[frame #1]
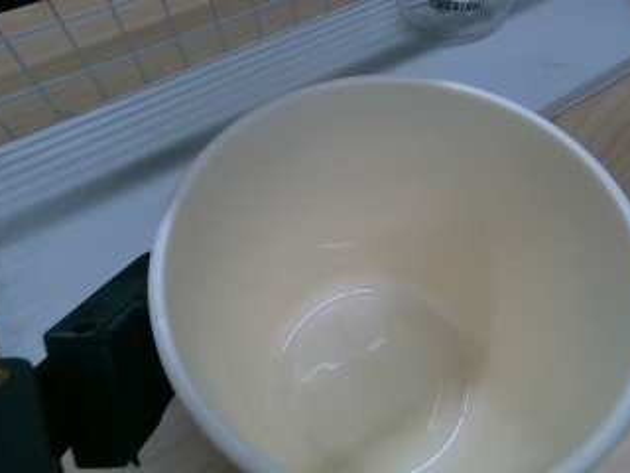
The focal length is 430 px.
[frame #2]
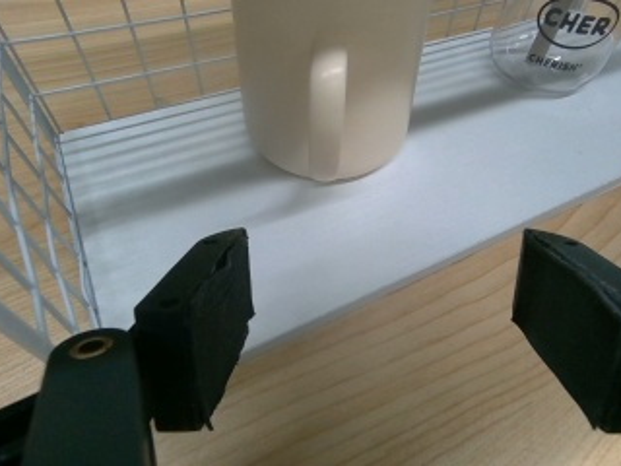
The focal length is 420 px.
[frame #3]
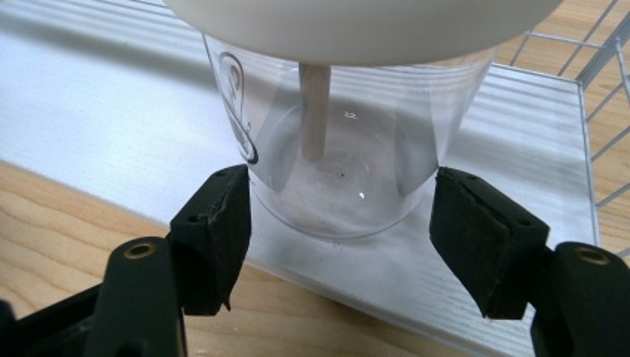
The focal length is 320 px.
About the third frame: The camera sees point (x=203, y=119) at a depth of one hundred sixty-two millimetres.
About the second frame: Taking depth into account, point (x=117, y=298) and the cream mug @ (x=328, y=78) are one hundred seventeen millimetres apart.
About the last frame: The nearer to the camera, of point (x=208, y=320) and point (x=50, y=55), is point (x=208, y=320).
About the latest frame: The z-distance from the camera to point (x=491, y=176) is one hundred thirty-nine millimetres.
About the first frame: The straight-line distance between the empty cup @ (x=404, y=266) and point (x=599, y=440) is seventy-four millimetres.
